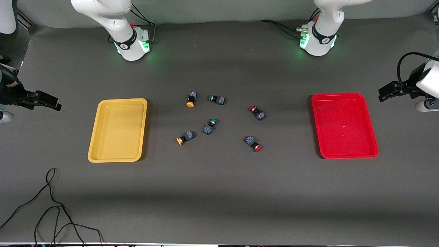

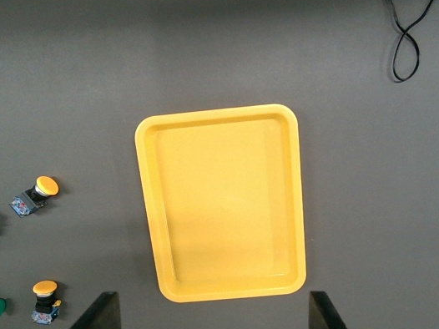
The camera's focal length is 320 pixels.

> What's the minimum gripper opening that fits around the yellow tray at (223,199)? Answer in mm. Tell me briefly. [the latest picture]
264mm wide.
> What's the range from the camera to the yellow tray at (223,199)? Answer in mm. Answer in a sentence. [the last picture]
The yellow tray at (223,199) sits about 571mm away.
